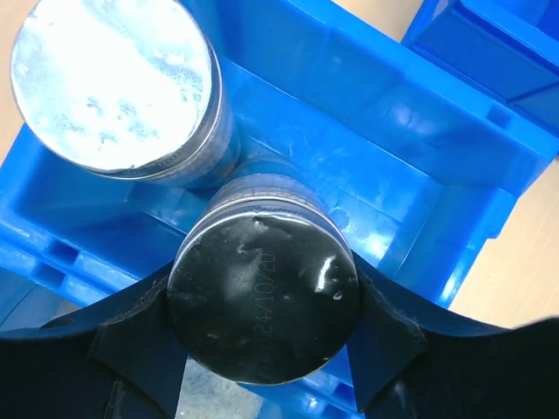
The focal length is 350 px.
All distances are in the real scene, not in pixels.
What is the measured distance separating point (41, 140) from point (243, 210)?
60 mm

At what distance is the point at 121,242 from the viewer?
6.74 inches

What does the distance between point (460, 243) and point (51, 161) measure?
0.732ft

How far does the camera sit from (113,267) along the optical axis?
0.462 ft

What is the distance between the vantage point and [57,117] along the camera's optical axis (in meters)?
0.096

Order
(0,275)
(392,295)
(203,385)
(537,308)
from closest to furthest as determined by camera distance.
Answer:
(392,295) → (0,275) → (203,385) → (537,308)

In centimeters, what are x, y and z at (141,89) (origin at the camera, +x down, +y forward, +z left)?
(-3.5, 9.8, 4.0)

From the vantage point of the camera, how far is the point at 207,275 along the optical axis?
0.096 m

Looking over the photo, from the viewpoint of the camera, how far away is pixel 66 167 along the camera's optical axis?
15.1 centimetres

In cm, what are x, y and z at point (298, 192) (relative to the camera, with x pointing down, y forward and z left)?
(-0.7, 11.9, -0.6)

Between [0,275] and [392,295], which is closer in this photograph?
[392,295]

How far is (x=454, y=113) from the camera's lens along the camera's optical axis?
0.534 ft

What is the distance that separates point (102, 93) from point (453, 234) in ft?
0.699

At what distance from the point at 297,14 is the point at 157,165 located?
10.0 centimetres

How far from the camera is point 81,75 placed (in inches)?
3.77

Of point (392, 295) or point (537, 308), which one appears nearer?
point (392, 295)

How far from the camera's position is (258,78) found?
246 millimetres

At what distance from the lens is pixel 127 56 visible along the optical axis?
9.7cm

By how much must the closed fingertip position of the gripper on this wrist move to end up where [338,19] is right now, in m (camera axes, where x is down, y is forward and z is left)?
(-0.104, 0.001, -0.030)

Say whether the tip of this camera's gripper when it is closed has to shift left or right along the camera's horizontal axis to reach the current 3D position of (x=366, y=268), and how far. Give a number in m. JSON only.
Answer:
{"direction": "right", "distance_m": 0.034}

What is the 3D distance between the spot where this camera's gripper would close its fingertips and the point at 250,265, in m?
0.055

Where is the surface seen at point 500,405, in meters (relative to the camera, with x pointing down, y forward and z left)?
(0.024, 0.042, -0.027)

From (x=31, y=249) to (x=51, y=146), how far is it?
2.43 inches

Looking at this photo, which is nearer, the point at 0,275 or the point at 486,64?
the point at 0,275

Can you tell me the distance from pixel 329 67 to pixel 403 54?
4.3cm

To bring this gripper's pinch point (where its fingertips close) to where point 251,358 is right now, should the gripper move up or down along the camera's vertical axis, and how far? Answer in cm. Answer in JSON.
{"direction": "down", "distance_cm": 2.4}

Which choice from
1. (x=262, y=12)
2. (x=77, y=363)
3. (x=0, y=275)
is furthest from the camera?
(x=262, y=12)
